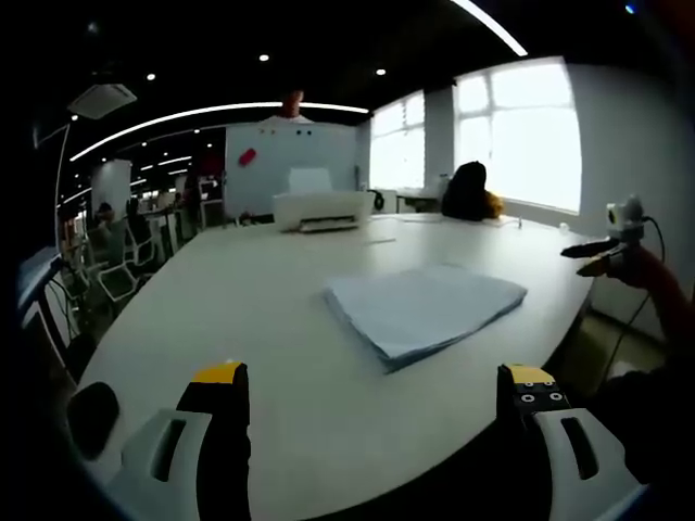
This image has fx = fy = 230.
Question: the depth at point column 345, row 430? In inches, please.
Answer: roughly 5.4 in

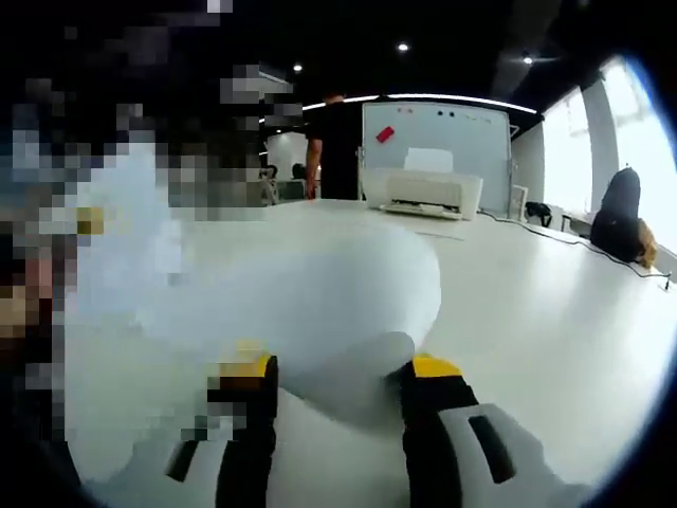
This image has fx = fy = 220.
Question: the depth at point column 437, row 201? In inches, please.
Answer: roughly 27.2 in

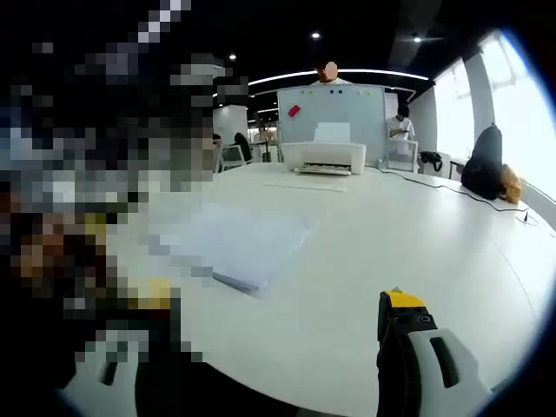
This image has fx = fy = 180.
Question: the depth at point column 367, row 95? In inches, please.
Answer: roughly 40.1 in

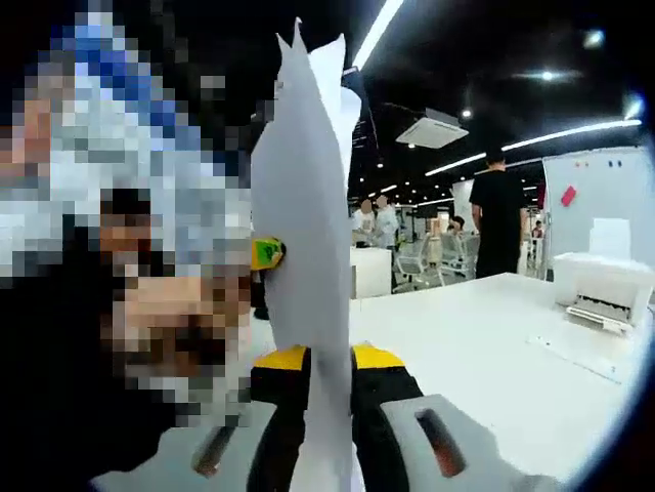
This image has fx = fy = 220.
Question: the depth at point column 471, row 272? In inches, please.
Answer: roughly 95.0 in

